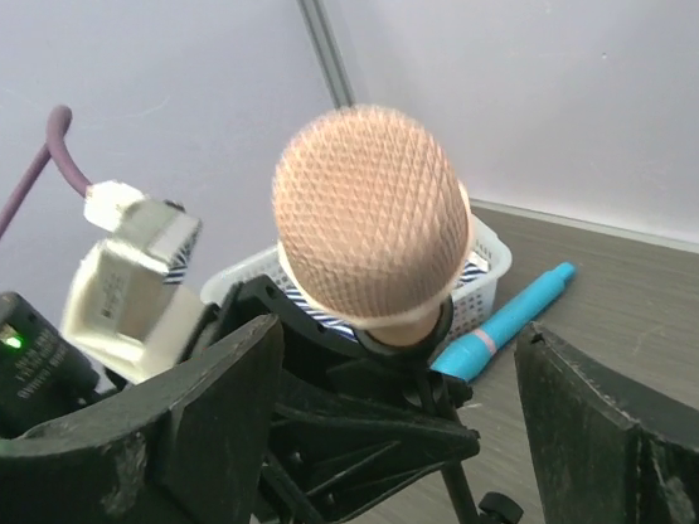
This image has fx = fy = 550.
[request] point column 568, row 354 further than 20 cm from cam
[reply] Nope.
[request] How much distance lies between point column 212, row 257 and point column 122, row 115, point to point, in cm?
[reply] Roughly 25.2 cm.
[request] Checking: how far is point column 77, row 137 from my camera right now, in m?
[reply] Roughly 0.739 m.
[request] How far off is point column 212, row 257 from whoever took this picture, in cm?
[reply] Roughly 90.9 cm.
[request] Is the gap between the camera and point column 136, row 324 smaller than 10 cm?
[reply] Nope.
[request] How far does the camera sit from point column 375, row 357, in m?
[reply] Roughly 0.243 m.
